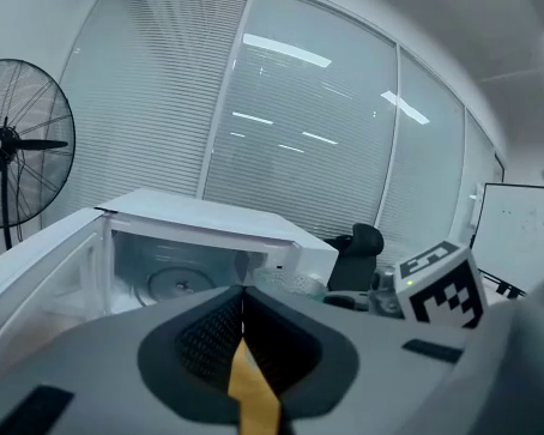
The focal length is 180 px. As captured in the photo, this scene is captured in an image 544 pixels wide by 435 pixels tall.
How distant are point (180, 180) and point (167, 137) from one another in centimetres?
23.2

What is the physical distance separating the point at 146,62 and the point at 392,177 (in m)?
1.630

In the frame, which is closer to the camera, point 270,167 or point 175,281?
point 175,281

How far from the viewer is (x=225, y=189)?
87.2cm

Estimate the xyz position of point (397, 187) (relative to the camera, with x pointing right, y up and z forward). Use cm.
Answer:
(86.1, 18.6, 114.1)

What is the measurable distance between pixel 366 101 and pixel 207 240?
48.25 inches

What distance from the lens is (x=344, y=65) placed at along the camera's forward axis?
87.7cm

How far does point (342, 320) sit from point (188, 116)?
970 mm

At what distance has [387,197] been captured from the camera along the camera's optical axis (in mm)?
1132

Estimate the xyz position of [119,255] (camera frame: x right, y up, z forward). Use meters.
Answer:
(-0.314, -0.089, 0.295)

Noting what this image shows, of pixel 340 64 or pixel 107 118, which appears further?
pixel 340 64

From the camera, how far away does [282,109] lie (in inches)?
33.49

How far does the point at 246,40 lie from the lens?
0.713 metres

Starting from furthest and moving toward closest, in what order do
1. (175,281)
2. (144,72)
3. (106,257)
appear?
(144,72), (175,281), (106,257)

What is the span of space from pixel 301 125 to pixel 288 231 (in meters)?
0.720

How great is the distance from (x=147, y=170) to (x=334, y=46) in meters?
1.330

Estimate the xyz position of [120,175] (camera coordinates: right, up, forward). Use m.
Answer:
(-0.776, 0.208, 0.717)

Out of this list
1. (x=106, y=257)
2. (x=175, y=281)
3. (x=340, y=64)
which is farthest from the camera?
(x=340, y=64)

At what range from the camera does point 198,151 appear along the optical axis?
0.803 metres

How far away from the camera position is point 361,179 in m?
1.053

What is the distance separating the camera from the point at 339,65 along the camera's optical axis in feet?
2.854

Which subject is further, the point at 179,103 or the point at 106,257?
the point at 179,103

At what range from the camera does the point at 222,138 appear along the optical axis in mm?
811
